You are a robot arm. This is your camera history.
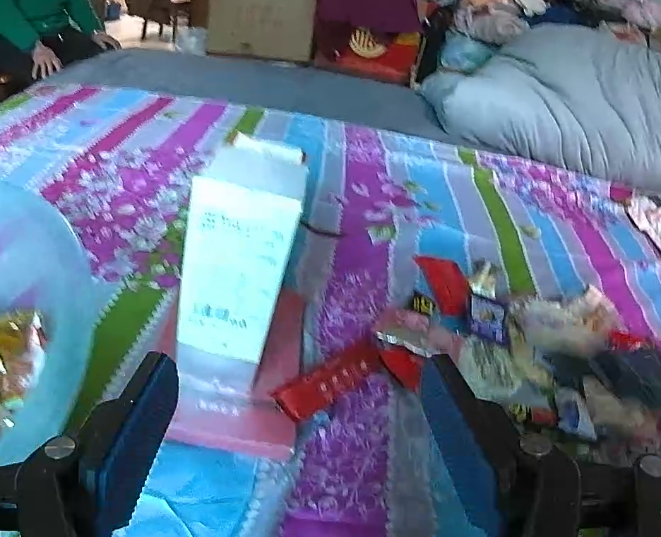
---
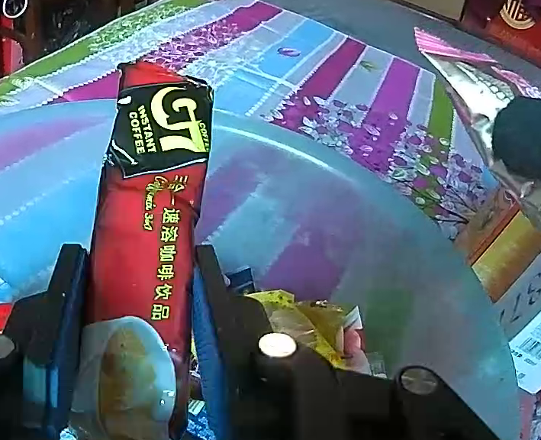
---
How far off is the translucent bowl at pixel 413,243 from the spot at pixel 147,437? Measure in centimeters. About 22.9 cm, straight-line.
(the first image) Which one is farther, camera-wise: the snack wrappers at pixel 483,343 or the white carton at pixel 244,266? The snack wrappers is further away.
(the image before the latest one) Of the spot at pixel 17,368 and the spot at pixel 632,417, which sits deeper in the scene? The spot at pixel 632,417 is further.
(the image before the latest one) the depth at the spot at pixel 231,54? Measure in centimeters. About 156.0 cm.
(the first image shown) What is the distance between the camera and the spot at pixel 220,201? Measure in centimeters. The depth is 22.5 cm.
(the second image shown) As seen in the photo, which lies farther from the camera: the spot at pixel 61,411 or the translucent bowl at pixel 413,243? Probably the translucent bowl at pixel 413,243.
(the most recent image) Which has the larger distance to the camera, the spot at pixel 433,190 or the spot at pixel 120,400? The spot at pixel 433,190 lies farther out.
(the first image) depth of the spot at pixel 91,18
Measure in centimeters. Looks like 138.1 cm.
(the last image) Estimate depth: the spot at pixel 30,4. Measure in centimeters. I'd say 105.0 cm.
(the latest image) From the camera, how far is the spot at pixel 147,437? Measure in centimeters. I'd estimate 9.3 cm.
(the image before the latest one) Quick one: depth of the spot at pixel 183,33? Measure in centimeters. About 173.5 cm from the camera.
